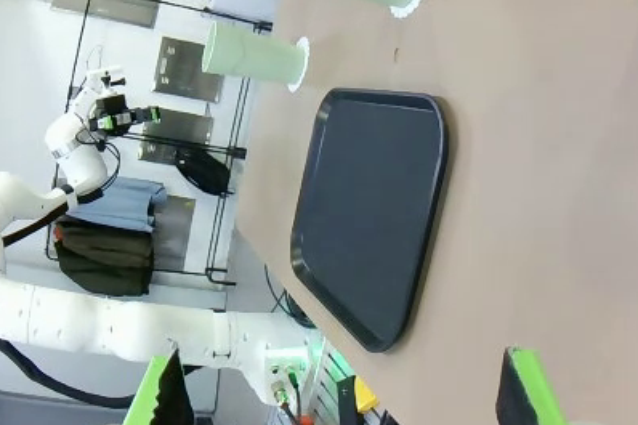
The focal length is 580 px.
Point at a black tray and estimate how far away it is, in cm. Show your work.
Position in the image: (377, 156)
Endpoints: (342, 323), (391, 92)
Size in the image = √((391 - 342)² + (323 - 92)²) = 236 px
Actual size ≈ 26.4 cm
Distance = focal length · actual size / size in the image = 580 · 26.4 / 236 = 64.9 cm
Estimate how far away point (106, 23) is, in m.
3.906
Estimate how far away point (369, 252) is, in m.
0.635
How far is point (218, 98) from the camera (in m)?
4.310
